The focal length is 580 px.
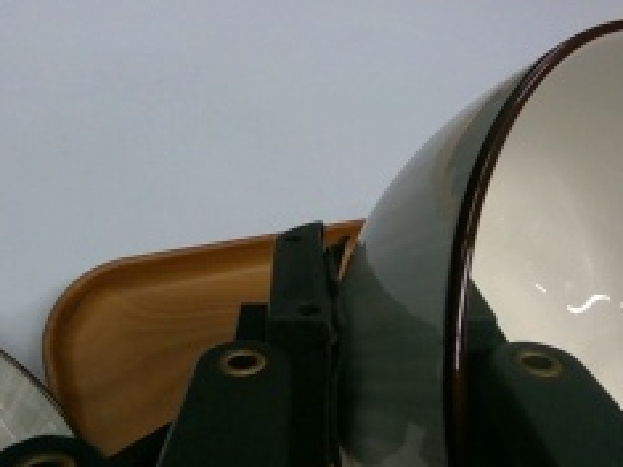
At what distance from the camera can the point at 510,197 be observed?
168mm

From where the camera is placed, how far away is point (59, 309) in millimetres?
189

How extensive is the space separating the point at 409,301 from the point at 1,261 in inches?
7.02

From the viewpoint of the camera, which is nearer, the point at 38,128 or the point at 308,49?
the point at 38,128

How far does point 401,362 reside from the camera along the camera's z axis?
3.19 inches

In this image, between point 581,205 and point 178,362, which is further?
point 178,362

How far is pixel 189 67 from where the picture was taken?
307 mm

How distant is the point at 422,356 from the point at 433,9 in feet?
1.353

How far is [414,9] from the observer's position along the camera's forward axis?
42.8cm

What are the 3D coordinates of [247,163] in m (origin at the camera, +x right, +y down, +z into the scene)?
(-0.031, -0.033, 0.277)

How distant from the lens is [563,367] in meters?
0.072

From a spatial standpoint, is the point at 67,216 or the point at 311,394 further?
the point at 67,216

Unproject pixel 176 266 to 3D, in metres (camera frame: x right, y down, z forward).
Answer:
(-0.052, 0.013, 0.221)

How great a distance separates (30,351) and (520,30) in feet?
1.400

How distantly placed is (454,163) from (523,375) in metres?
0.034

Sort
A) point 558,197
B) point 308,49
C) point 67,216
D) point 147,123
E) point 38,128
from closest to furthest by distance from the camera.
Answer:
point 558,197 → point 67,216 → point 38,128 → point 147,123 → point 308,49

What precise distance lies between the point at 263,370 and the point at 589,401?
3.8 centimetres

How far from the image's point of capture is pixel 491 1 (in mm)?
481

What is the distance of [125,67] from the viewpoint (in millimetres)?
292

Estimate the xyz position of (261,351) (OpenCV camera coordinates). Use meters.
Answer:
(-0.007, 0.016, 0.075)

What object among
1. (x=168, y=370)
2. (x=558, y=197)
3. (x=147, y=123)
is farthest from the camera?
(x=147, y=123)

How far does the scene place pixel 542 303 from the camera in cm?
17.6

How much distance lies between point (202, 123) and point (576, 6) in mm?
415
